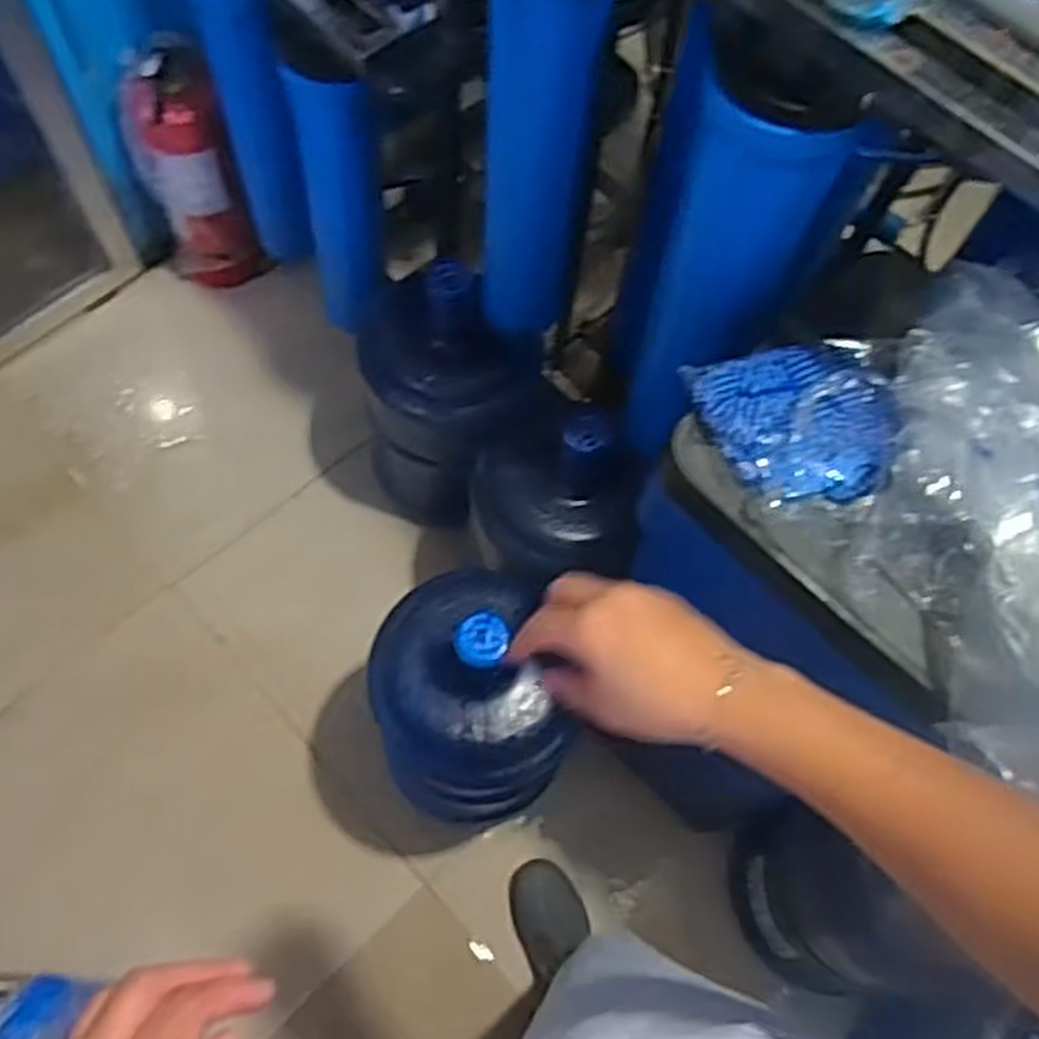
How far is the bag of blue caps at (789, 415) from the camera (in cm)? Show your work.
Opposite edges: (693, 415), (896, 415)
True size ~ 15.1 cm
Size in pixels = 896 - 693 = 203 px
Focal length ~ 940 px
Distance = focal length * true size / size in pixels = 940 * 15.1 / 203 = 69.9 cm
